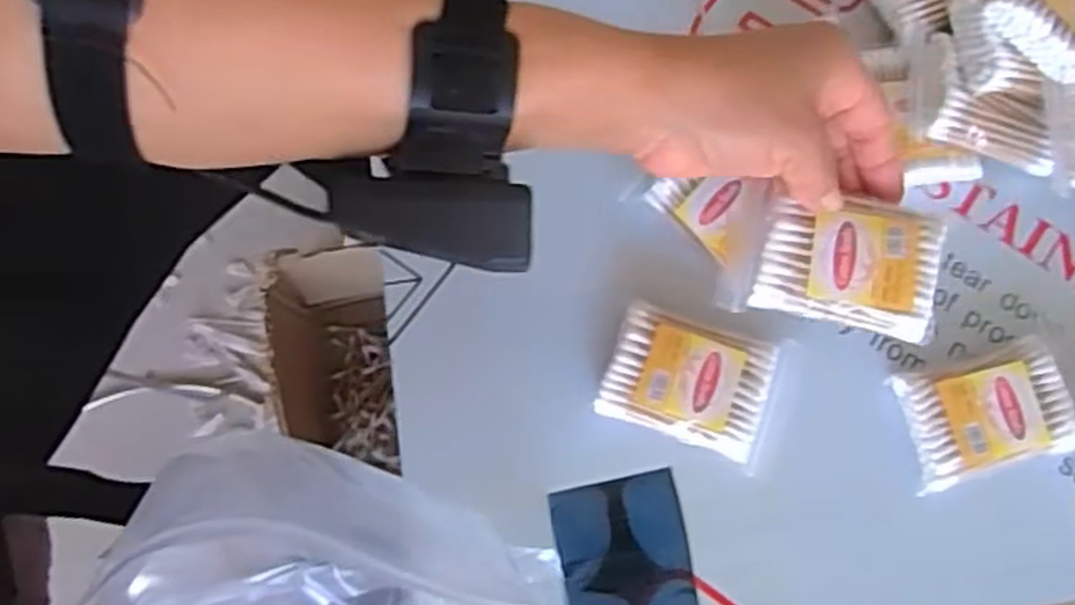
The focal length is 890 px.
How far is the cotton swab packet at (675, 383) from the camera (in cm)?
42.5
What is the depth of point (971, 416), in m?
0.411
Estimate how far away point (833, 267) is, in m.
0.368
